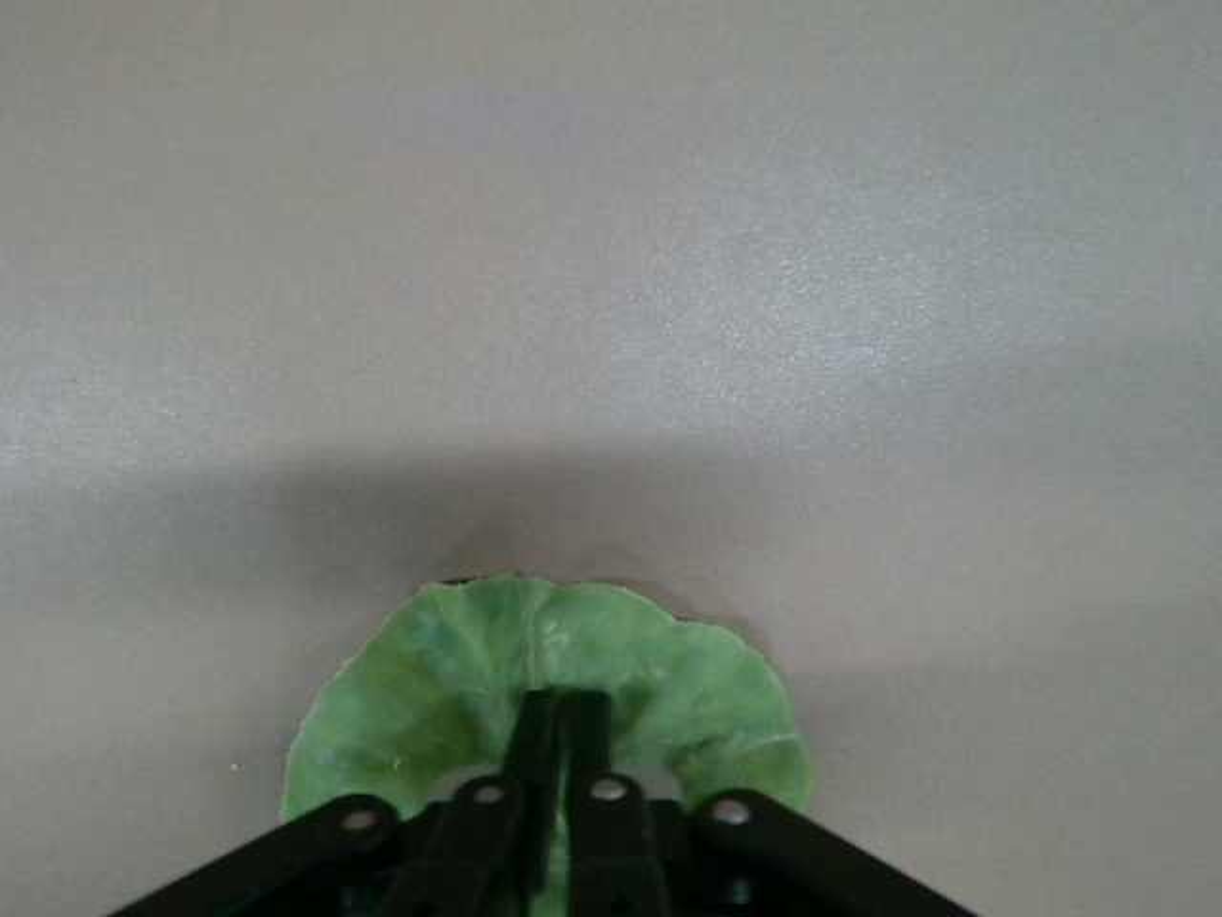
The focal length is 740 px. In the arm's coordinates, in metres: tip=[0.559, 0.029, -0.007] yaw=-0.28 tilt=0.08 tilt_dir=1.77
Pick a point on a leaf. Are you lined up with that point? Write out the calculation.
Leaf: at (543, 640)
Going straight down, the gripper lands at: (568, 722)
Offset right in the picture ≈ -0.004 m
Offset up in the picture ≈ 0.024 m
Picture right, in the arm's axes = (cos(yaw), sin(yaw)) = (cos(-0.28), sin(-0.28)) = (0.961, -0.276)
Picture up, in the arm's axes = (-sin(yaw), cos(yaw)) = (0.276, 0.961)
Move = offset right · picture right + offset up · picture up = -0.004 · (0.961, -0.276) + 0.024 · (0.276, 0.961) = (0.003, 0.024) m
Target = tip + move = (0.559, 0.029) + (0.003, 0.024) = (0.562, 0.053) m
Distance to move = √(0.003² + 0.024²) = 0.024 m
Lined up (within 0.02 m)? 0.024 ≥ 0.02, so no
